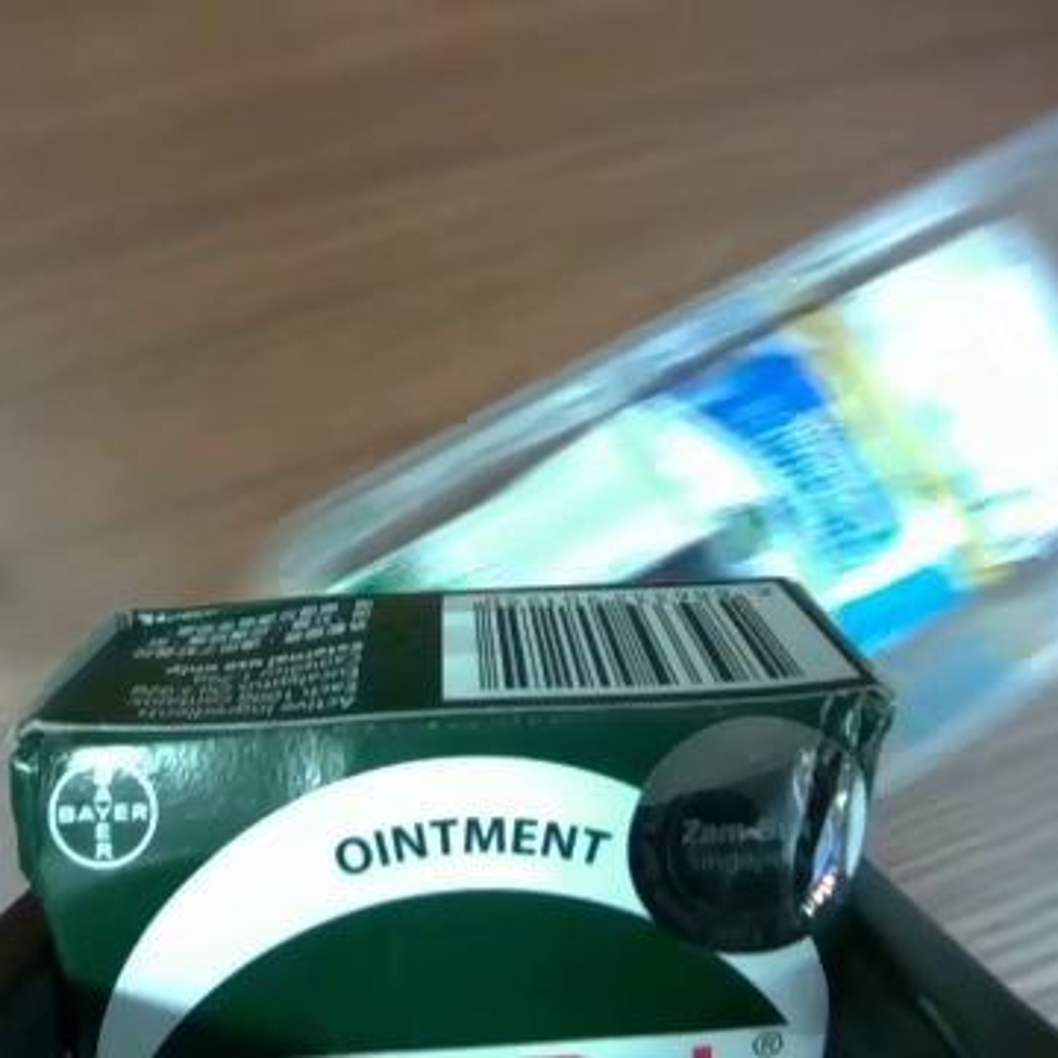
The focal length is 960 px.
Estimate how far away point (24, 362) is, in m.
0.329
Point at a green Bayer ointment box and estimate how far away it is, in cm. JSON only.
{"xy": [430, 824], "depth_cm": 6.7}
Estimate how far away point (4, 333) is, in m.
0.330
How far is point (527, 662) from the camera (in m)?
0.073
